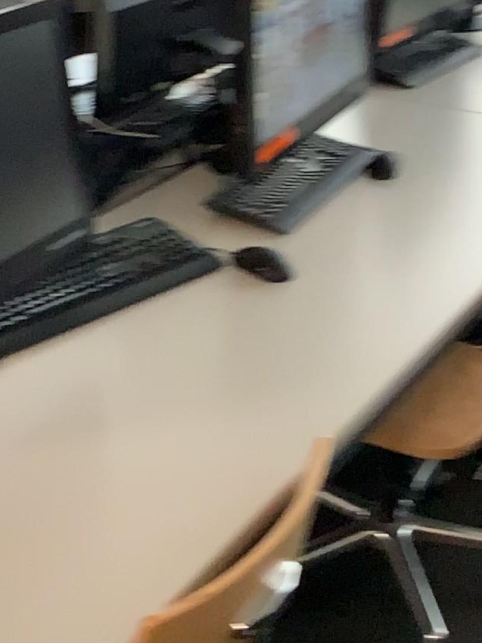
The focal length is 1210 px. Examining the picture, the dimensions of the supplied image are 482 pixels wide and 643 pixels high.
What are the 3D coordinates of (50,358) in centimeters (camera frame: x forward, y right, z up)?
(167, -26, -5)

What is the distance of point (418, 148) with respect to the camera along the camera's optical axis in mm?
2479

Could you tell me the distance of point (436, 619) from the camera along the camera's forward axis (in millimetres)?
2225

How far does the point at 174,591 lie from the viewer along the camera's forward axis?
1261 mm

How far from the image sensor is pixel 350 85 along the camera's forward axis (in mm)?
2389

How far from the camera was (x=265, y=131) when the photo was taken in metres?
2.10

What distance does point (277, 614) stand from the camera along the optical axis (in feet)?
5.36

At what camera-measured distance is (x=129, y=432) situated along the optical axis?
5.02 feet

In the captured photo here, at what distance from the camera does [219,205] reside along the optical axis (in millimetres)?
2178

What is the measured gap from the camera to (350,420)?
1543 mm

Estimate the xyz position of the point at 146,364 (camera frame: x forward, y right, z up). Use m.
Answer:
(1.67, -0.13, -0.06)

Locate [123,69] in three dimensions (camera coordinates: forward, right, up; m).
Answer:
(2.53, -0.25, 0.54)
